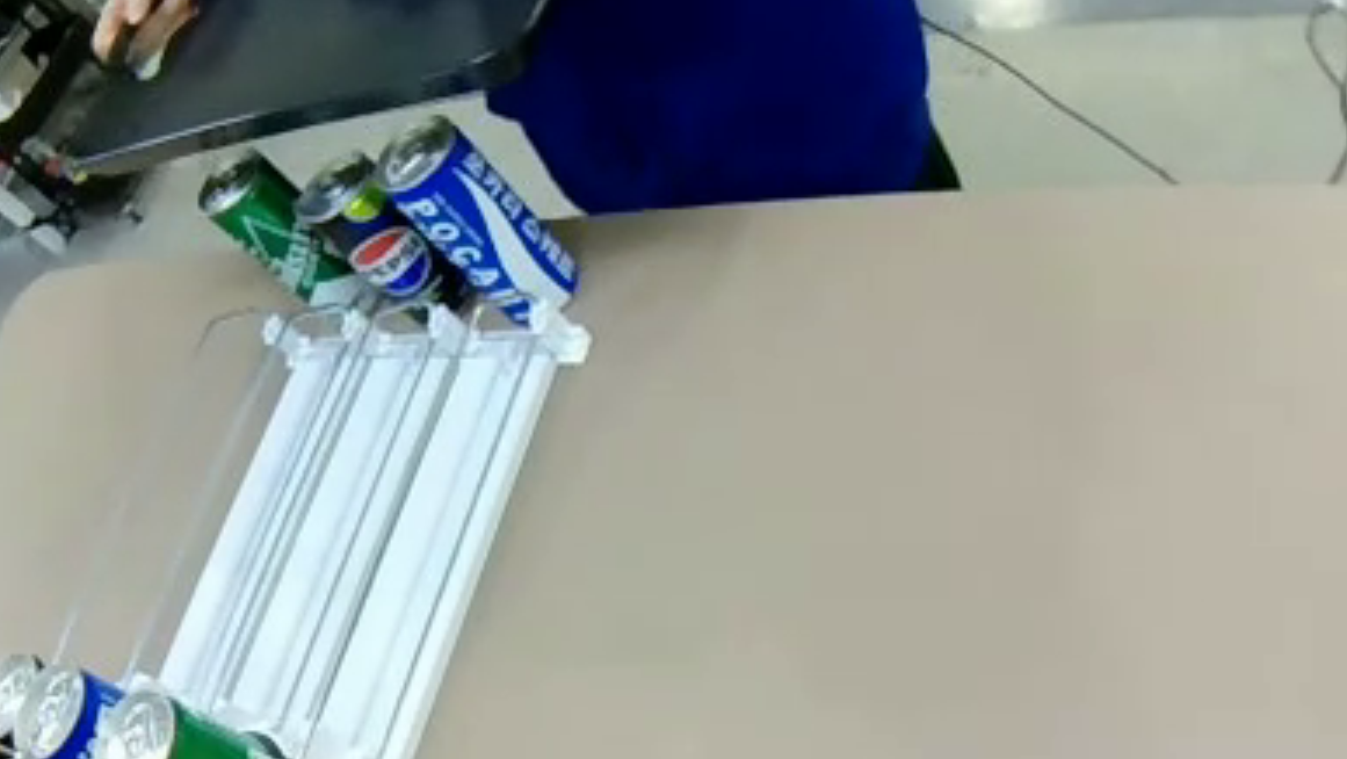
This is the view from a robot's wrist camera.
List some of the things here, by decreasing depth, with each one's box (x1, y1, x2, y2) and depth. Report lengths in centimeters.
- green soda can: [198, 150, 359, 306], 74.3 cm
- blue soda can: [296, 157, 456, 303], 70.0 cm
- blue soda can: [376, 118, 578, 324], 66.1 cm

